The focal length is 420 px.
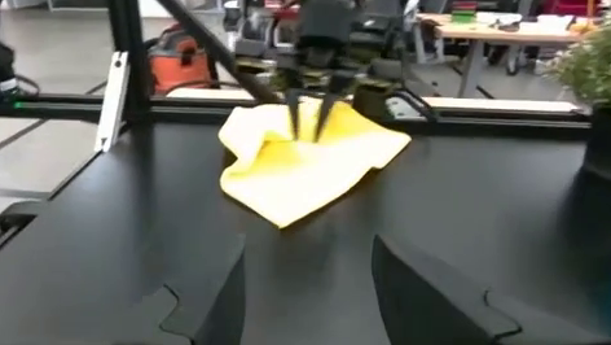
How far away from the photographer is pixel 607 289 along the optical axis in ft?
1.144

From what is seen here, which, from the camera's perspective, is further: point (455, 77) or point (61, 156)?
point (455, 77)

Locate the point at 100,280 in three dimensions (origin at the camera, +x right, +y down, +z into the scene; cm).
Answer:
(-16.5, 8.7, 32.2)

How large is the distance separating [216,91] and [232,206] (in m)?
0.358

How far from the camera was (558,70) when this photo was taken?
0.510 meters

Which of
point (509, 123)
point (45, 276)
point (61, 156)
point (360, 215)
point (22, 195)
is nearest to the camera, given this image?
point (45, 276)

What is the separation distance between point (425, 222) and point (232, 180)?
0.209 m

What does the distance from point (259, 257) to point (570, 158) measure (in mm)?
441

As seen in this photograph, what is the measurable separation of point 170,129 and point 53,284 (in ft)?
1.076

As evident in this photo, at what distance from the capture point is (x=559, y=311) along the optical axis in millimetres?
324

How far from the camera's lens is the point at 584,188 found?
1.626 ft

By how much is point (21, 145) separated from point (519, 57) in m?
4.000

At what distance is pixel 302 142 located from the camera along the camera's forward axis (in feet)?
1.742

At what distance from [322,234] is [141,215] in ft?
0.588

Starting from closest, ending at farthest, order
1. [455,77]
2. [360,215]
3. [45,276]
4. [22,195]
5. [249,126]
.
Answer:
[45,276] < [360,215] < [249,126] < [22,195] < [455,77]

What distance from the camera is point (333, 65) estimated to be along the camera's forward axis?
1.465 feet

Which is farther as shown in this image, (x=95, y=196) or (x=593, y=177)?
(x=593, y=177)

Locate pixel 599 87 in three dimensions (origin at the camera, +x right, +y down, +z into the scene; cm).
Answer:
(29.5, -8.5, 44.9)

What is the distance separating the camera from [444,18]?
234.1 cm

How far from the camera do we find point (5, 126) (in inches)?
100.06

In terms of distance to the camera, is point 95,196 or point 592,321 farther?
point 95,196

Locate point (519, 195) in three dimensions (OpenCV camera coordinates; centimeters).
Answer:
(23.2, 2.5, 47.7)

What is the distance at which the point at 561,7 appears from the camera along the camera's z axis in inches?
144.86
